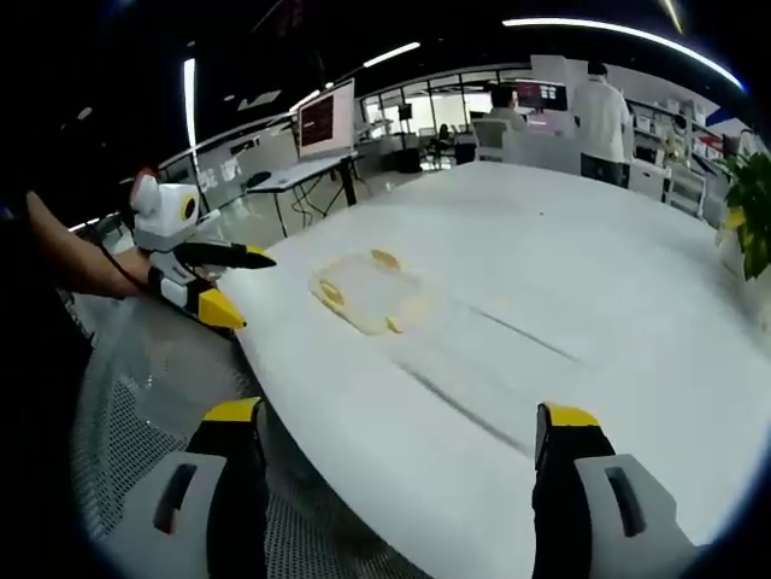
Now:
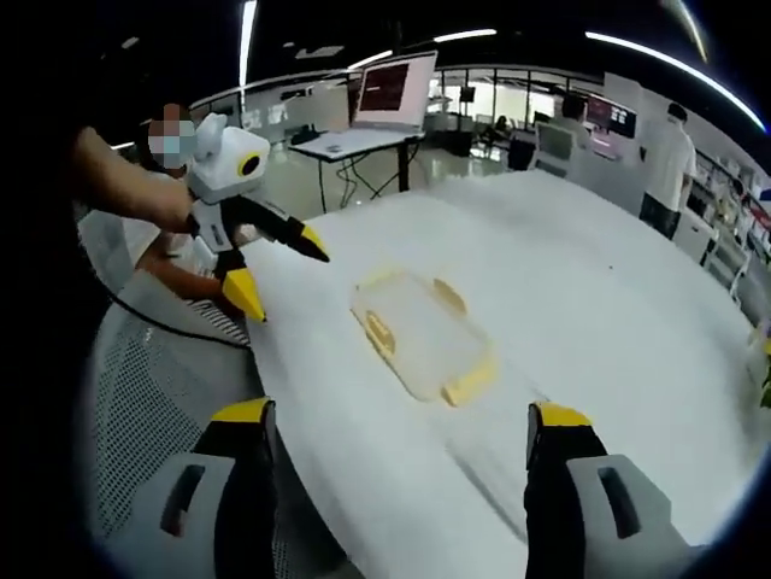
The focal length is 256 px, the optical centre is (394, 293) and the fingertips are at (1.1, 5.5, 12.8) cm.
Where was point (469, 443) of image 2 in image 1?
[415, 355]
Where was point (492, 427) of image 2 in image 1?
[435, 341]
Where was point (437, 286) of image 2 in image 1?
[375, 255]
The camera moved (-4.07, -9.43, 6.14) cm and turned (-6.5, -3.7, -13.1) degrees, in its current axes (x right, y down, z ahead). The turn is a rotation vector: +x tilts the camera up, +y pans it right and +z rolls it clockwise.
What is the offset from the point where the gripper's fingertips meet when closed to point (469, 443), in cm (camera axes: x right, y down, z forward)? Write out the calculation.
Match in image 1: (415, 355)
Lens distortion: too large to triangulate
Depth by eye ≈ 19.2 cm
Right of the camera ≈ 6.6 cm
Down from the camera ≈ 13.3 cm
Offset = (right, down, depth) − fingertips = (6.6, 13.3, 19.2) − (1.1, 5.5, 12.8) = (5.5, 7.8, 6.4) cm
Between the fingers? no
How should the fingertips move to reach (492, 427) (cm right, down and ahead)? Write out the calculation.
Match in image 1: (435, 341)
Lens distortion: too large to triangulate
Depth by eye ≈ 20.1 cm
Right of the camera ≈ 9.1 cm
Down from the camera ≈ 12.4 cm
Offset = (right, down, depth) − fingertips = (9.1, 12.4, 20.1) − (1.1, 5.5, 12.8) = (8.0, 6.9, 7.3) cm
Between the fingers? no
